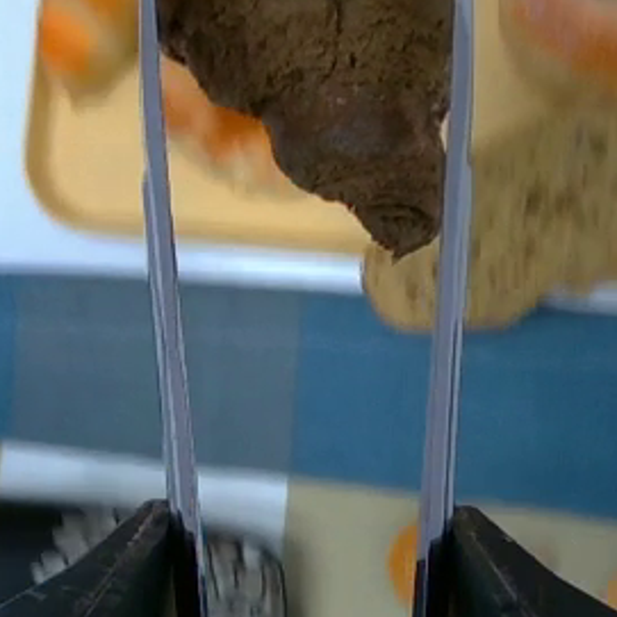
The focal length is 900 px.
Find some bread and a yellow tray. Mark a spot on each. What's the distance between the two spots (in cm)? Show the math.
Bread: pixel (328, 105), depth ~ 16.0 cm
Yellow tray: pixel (101, 194), depth ~ 39.5 cm
Gap across the image ~ 10.2 cm
Depth gap = 39.5 - 16.0 = 23.5 cm
Straight-line distance = sqrt(gap across the image**2 + depth gap**2) = sqrt(10.2**2 + 23.5**2) = 25.6 cm
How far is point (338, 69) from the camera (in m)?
0.157
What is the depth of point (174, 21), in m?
0.166
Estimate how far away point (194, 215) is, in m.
0.383
